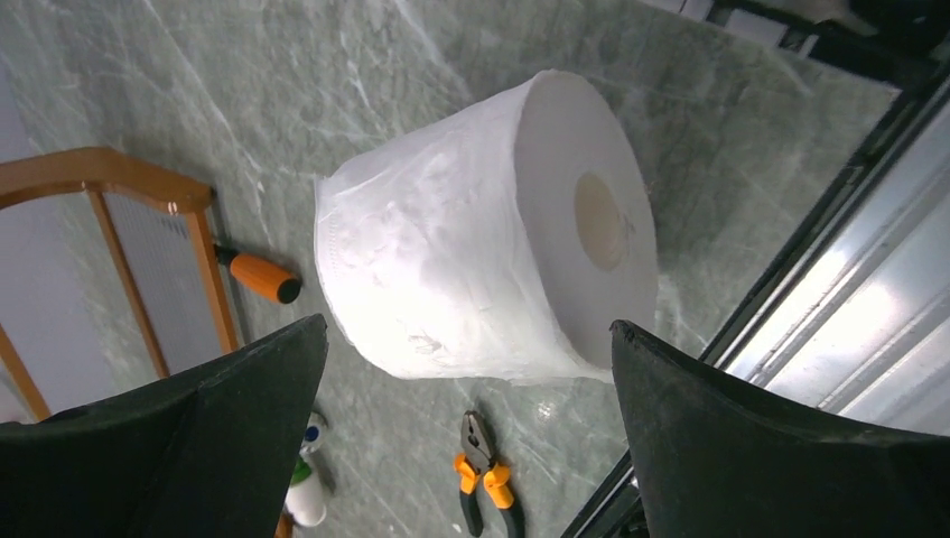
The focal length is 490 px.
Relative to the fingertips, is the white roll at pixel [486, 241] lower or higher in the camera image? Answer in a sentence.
The white roll at pixel [486, 241] is higher in the camera image.
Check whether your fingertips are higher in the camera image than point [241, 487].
Yes.
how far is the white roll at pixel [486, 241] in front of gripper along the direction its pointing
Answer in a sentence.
In the gripper's forward direction, the gap from the tips to the white roll at pixel [486, 241] measures 1.5 centimetres.
